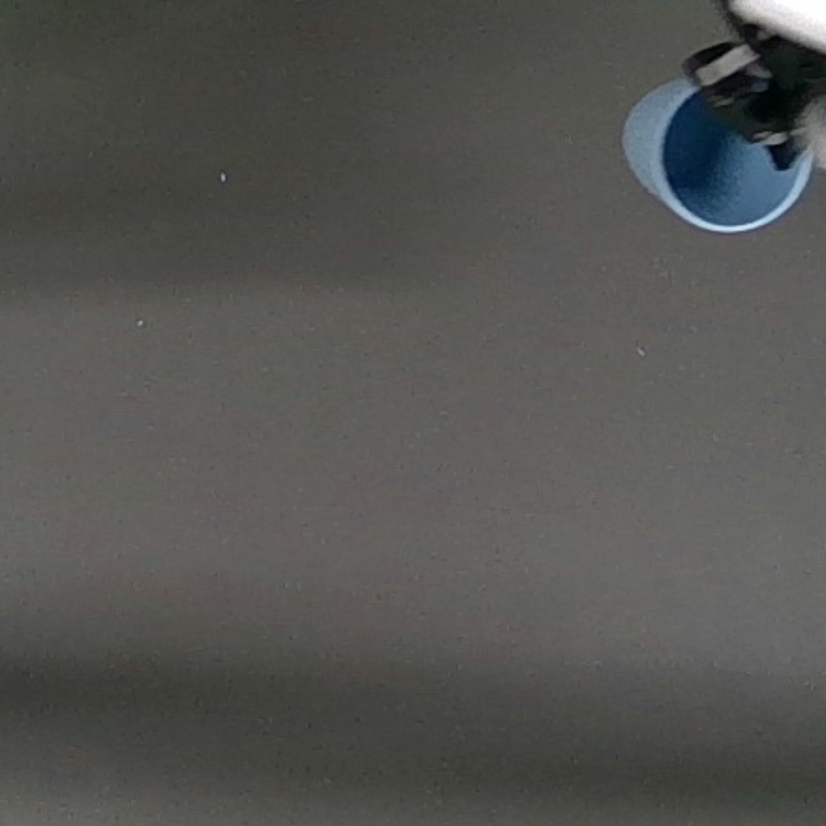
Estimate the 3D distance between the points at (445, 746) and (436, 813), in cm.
5.0
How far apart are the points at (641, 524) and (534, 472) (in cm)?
9.7
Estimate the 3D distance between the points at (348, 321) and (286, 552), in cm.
21.2
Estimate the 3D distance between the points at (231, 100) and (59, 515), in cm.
42.3
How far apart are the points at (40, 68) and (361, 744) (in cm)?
69.0
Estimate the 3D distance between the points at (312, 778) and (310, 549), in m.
0.18
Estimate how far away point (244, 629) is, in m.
1.01
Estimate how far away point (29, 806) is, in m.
0.97
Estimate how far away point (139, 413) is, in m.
1.08
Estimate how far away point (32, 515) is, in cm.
105.1
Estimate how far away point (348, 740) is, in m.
0.98
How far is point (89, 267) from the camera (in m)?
1.13
